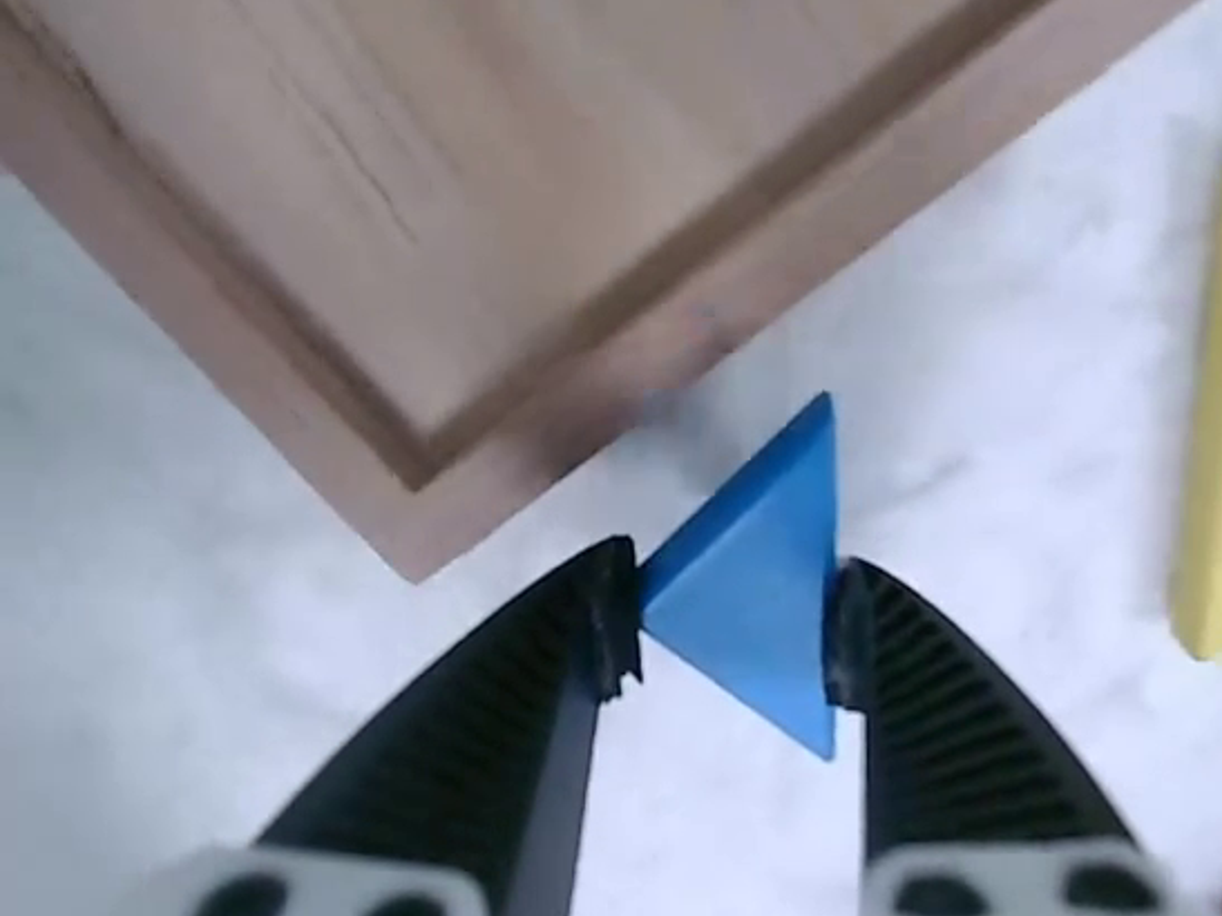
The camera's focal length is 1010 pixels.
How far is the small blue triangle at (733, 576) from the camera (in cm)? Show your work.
Physical span ≈ 2.4 cm
Endpoints: (642, 576), (834, 576)
Apparent span = 834 - 642 = 192 px
Distance from the camera = focal length * physical span / apparent span = 1010 * 2.4 / 192 = 12.6 cm
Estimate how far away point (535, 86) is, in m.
0.133
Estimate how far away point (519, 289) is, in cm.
14.2
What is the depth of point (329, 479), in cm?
14.7
